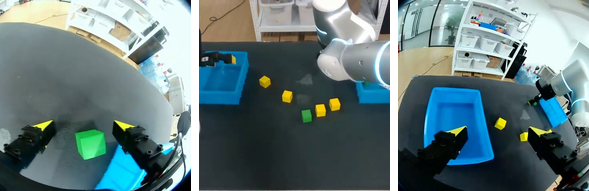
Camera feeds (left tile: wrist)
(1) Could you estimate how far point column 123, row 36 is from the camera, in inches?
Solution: 41.3in
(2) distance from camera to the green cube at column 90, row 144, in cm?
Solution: 8.2cm
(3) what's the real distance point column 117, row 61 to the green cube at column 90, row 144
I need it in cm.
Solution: 16.0cm
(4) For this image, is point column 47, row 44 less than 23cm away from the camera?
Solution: yes
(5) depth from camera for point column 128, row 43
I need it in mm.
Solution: 1247mm
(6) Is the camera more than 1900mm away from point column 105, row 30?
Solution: no
